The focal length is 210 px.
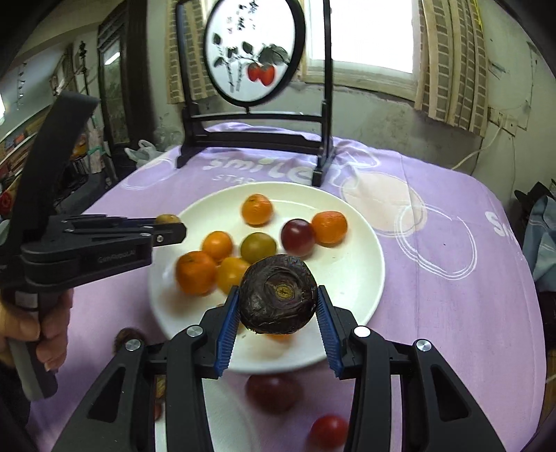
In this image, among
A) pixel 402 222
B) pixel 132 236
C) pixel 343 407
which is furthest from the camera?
pixel 402 222

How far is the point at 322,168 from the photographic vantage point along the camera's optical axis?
14.51 inches

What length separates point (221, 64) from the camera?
0.351 meters

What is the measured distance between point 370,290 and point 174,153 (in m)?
0.571

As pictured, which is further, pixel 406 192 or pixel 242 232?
pixel 406 192

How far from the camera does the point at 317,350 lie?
14.5 centimetres

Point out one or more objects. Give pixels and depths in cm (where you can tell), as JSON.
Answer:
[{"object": "dark plum", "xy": [273, 391], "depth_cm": 12.1}, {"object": "red tomato", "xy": [328, 431]}, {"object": "round painted screen", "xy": [255, 52]}, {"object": "white plate", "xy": [354, 271], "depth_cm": 21.9}, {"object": "dark wrinkled fruit", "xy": [278, 294], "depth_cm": 10.5}]

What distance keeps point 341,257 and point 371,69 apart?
3.071 feet

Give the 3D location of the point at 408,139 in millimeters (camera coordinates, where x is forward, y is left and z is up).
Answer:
(790, -600, 451)

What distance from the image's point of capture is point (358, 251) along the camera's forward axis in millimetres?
234

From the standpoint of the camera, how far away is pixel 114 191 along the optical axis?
0.392m

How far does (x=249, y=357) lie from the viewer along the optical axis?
153 millimetres

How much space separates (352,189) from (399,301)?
0.211 m

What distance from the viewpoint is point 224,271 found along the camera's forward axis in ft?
0.635

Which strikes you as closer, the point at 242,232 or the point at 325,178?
the point at 242,232

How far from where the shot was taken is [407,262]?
0.750 feet

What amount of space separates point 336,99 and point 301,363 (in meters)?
1.024

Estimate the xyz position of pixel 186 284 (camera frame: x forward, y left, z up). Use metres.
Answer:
(0.192, 0.091, -0.046)
